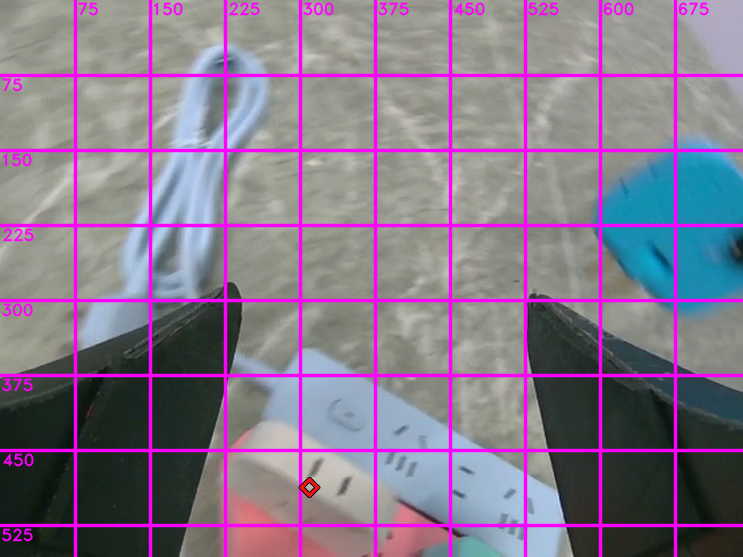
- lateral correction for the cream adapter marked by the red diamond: 2.7 cm left.
